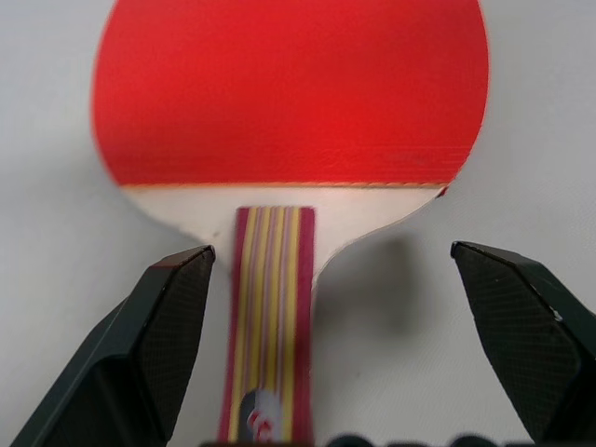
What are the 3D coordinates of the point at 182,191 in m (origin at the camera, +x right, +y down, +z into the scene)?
(-0.035, -0.010, 0.117)

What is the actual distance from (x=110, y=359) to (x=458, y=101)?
118 millimetres

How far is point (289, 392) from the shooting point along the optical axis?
9.2 cm

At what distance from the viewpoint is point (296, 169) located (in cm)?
11.6

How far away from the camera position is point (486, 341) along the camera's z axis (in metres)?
0.089

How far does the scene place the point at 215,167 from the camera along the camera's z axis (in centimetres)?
11.9

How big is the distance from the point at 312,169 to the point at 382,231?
1.36 inches

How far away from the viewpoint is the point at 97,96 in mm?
125

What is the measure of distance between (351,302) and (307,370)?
0.103ft

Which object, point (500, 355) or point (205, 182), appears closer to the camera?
point (500, 355)

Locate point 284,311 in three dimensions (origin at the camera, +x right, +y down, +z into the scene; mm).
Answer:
(-2, 24, 100)

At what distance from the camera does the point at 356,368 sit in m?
0.116

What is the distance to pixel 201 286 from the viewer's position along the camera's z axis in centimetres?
9.5

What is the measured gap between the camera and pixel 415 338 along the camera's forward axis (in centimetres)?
11.7

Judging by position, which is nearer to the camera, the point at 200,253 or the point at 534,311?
the point at 534,311

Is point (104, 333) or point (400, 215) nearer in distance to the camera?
point (104, 333)

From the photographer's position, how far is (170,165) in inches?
4.72

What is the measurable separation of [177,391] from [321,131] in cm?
8.4

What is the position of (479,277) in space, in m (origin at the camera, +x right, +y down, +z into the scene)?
(0.047, 0.013, 0.092)
